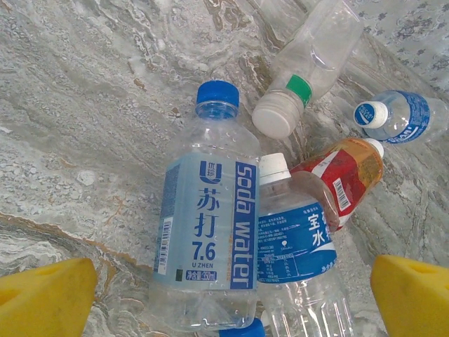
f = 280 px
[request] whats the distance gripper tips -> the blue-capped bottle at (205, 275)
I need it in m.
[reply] 0.059 m
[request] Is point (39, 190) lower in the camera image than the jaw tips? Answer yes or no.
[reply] No
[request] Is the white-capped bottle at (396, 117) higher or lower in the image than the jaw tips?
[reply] Higher
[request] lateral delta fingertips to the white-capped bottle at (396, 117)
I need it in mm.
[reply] 188 mm to the right
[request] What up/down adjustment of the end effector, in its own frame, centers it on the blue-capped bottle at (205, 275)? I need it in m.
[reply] 0.043 m down
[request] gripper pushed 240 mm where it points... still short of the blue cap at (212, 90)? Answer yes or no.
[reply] No
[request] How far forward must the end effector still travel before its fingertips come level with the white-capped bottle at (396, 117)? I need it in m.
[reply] 0.239 m
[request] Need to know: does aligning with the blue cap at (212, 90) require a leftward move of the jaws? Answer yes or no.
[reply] Yes
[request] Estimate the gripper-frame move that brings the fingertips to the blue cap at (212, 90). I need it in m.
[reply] 0.014 m to the left, 0.037 m up, 0.133 m forward
